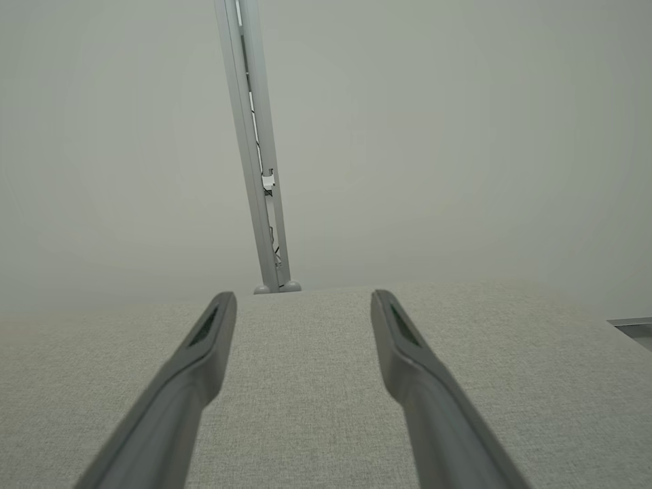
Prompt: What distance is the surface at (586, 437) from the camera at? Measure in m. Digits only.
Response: 0.240

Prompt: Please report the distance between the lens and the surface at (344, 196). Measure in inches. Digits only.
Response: 28.9

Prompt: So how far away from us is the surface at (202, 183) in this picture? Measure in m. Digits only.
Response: 0.701

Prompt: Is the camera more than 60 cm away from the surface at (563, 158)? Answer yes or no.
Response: Yes.

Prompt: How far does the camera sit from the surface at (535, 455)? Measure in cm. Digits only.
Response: 22.6

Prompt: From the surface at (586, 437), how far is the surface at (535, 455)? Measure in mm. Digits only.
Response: 46

